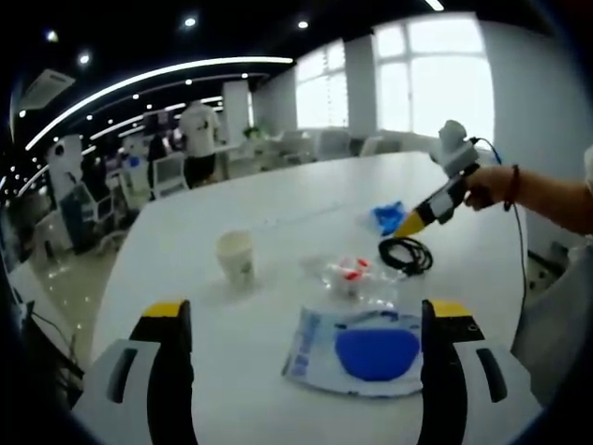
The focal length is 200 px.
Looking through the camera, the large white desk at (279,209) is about 23.8 in away.
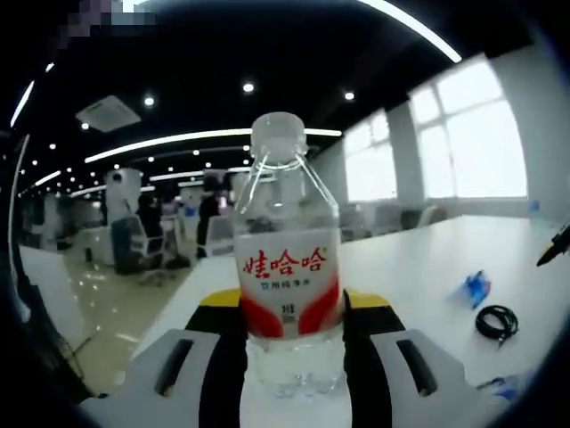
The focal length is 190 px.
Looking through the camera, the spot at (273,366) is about 8.6 in away.
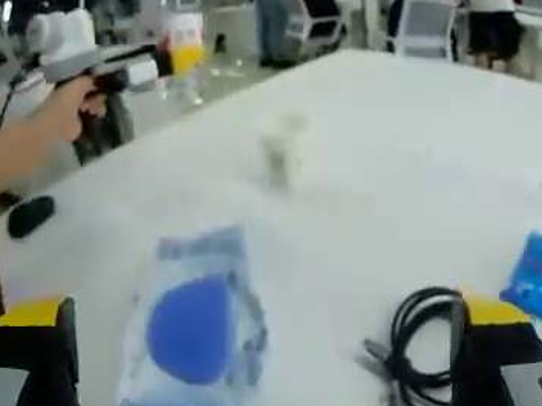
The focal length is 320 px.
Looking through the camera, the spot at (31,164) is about 10.9 in away.
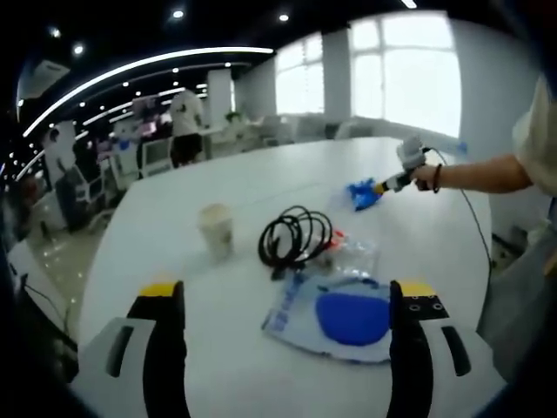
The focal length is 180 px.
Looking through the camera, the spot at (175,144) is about 83.2 in away.
